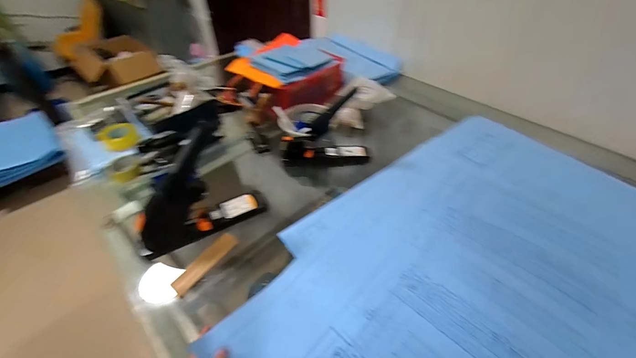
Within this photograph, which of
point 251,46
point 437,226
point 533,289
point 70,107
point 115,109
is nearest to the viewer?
point 533,289

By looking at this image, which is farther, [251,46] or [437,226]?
[251,46]

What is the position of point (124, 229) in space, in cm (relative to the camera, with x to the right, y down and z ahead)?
(-56.0, 14.5, 81.8)

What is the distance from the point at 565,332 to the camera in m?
0.545

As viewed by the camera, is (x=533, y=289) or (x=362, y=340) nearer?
(x=362, y=340)

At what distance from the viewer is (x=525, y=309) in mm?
581

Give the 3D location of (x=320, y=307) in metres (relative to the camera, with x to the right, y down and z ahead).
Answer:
(0.005, 0.279, 0.613)

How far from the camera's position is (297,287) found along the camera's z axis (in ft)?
2.112

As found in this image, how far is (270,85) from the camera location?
102.8 centimetres

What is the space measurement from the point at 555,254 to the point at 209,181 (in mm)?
1363

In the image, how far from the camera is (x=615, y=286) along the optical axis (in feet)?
2.048

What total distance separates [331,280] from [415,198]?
35.4cm

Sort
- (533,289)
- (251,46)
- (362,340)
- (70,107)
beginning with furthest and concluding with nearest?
(251,46), (70,107), (533,289), (362,340)

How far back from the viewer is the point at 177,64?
115.8 centimetres

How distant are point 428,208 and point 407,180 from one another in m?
0.127

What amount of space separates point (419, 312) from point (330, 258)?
0.730 feet

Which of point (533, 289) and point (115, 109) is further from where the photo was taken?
point (115, 109)

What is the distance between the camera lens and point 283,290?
0.641 meters

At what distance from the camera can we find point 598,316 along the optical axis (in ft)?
1.893

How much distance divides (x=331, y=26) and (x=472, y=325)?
1578 mm

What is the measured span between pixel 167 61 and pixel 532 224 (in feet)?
4.488

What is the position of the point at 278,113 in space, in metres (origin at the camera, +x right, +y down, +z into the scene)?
(-0.141, -0.236, 1.023)

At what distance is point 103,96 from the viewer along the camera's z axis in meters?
1.484
